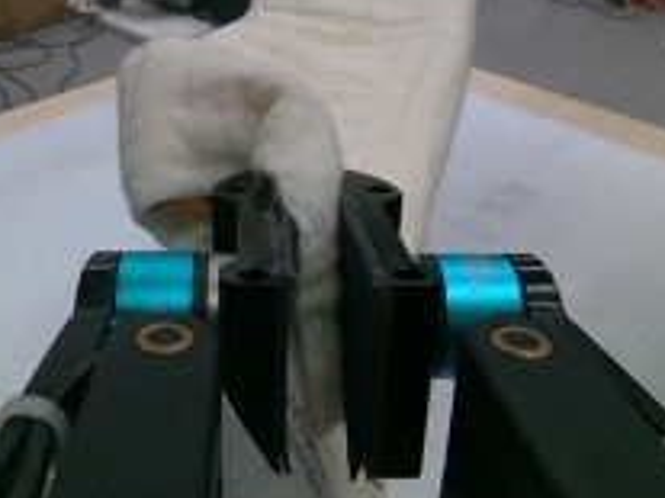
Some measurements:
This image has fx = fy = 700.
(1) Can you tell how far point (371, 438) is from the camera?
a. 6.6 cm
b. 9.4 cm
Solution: b.
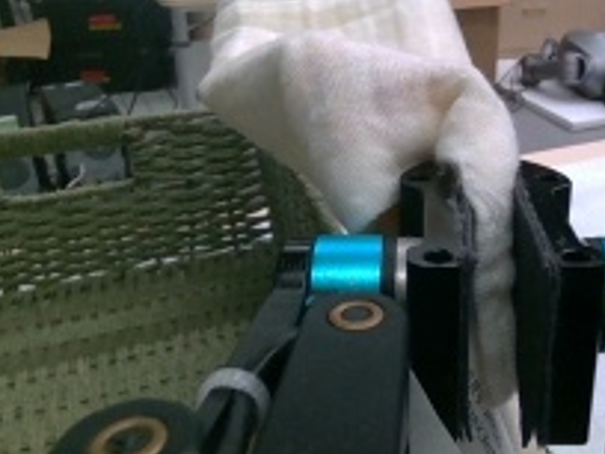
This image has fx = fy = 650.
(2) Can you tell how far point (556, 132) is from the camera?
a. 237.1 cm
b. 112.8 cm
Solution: a.
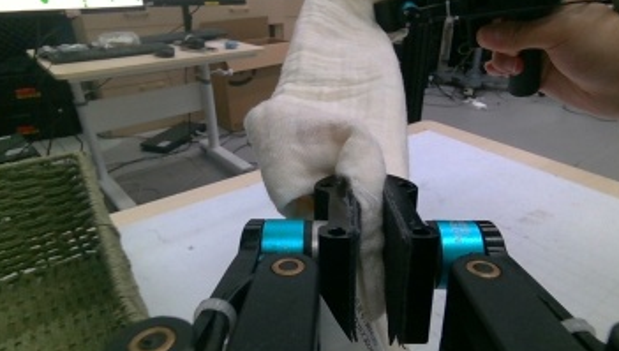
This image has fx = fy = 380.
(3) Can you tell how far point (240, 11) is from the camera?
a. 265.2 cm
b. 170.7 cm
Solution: a.
